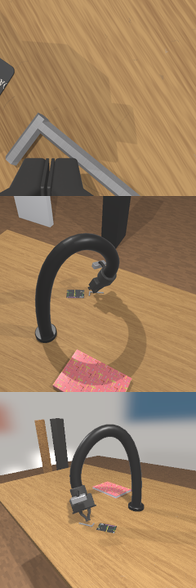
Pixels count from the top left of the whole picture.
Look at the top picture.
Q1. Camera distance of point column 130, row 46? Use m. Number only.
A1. 0.144

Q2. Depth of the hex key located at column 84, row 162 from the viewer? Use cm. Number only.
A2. 13.6

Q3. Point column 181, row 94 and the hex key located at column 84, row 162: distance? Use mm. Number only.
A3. 55

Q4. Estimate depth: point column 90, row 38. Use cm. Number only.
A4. 14.7

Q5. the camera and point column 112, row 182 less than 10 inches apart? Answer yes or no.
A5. Yes.

